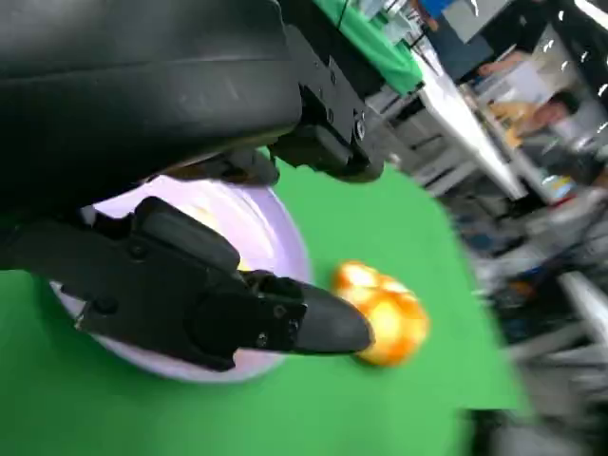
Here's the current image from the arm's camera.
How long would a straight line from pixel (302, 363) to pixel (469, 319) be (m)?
0.358m
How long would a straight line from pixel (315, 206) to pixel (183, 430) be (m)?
0.272m
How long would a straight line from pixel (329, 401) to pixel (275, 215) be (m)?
0.160m
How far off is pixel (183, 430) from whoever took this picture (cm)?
20.3cm
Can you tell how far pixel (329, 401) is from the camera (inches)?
11.2in
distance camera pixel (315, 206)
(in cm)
42.6cm
